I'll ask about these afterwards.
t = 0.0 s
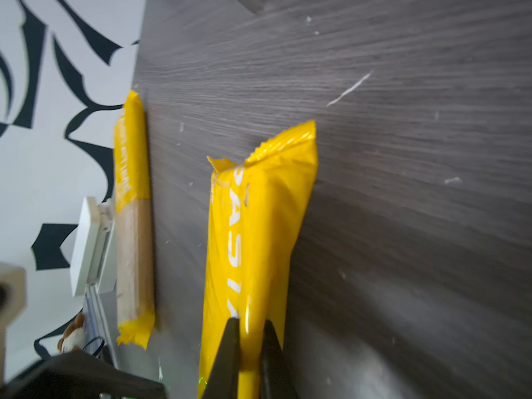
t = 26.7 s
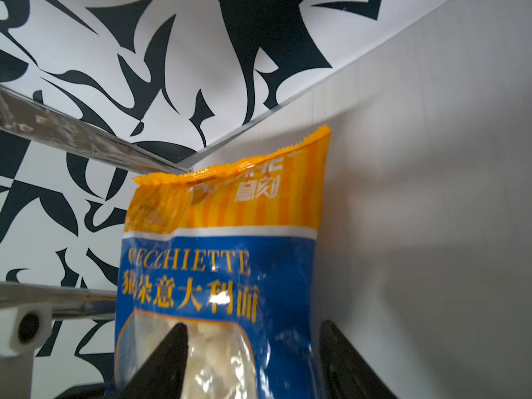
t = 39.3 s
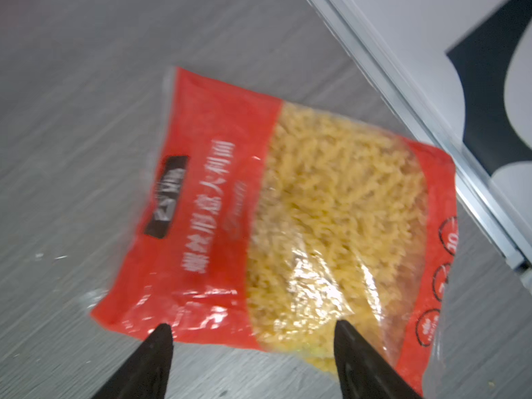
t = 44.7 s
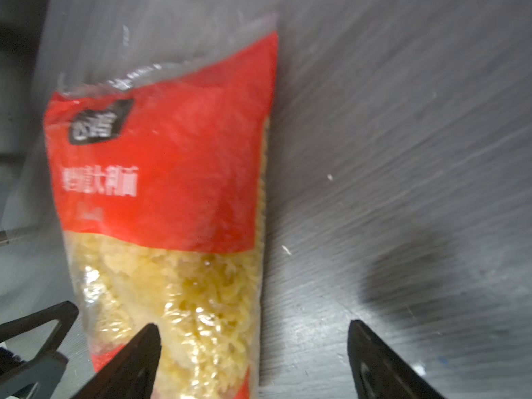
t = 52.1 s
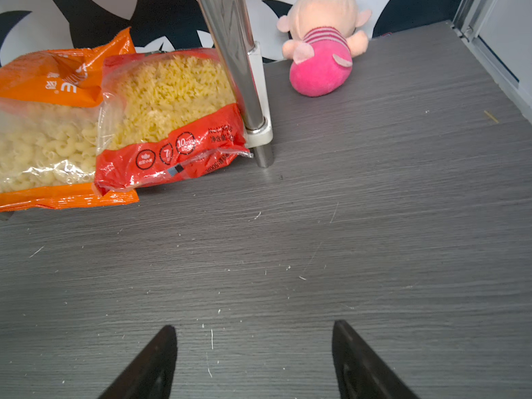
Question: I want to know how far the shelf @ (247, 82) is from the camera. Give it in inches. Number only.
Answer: 9.0

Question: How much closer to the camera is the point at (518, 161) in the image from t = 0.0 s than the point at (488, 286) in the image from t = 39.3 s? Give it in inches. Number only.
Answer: 4.3

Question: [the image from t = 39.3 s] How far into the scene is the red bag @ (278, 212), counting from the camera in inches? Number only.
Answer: 5.4

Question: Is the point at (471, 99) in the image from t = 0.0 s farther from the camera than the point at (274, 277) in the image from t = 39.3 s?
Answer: no

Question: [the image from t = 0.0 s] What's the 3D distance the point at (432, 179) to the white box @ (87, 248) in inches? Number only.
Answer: 15.8

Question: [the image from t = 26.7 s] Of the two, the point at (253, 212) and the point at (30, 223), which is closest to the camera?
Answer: point at (253, 212)

